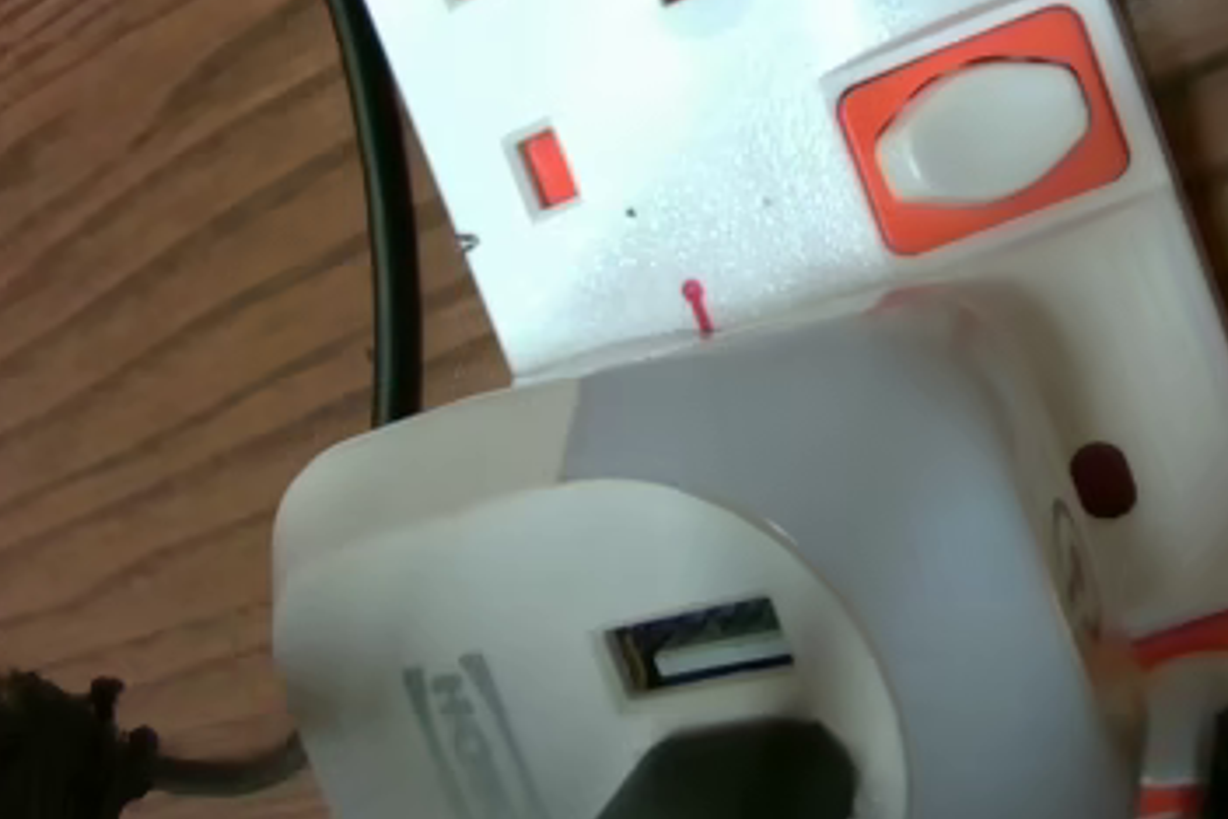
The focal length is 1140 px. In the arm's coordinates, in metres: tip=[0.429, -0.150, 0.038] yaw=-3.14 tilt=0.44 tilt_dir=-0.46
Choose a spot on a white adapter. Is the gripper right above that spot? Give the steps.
White adapter: at (736, 530)
Where the gripper would land: (666, 747)
Offset right in the picture ~ 0.010 m
Offset up in the picture ~ 0.026 m
Picture right, in the arm's axes = (cos(yaw), sin(yaw)) = (cos(-3.14), sin(-3.14)) = (-1.000, -0.002)
Picture up, in the arm's axes = (-sin(yaw), cos(yaw)) = (0.002, -1.000)
Move = offset right * picture right + offset up * picture up = 0.010 * (-1.000, -0.002) + 0.026 * (0.002, -1.000) = (-0.010, -0.026) m
Goal = tip + move = (0.429, -0.150) + (-0.010, -0.026) = (0.419, -0.176) m
Length of the move = sqrt((-0.010)**2 + (-0.026)**2) = 0.028 m
Lined up (within 0.02 m)? 0.028 >= 0.02, so no
